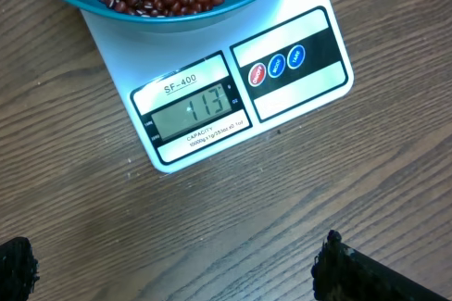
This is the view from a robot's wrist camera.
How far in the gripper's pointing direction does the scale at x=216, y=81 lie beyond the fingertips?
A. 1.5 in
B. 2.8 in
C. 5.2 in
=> C
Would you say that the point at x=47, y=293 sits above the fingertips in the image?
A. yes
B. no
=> B
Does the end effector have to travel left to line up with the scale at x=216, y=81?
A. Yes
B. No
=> B
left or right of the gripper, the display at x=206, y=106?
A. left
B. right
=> B
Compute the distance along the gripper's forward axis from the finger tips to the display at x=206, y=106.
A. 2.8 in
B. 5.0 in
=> B
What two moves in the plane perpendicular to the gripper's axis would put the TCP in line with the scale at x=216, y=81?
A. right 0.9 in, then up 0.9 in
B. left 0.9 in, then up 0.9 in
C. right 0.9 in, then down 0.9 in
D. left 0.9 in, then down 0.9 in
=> A
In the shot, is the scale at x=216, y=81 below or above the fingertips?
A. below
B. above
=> B
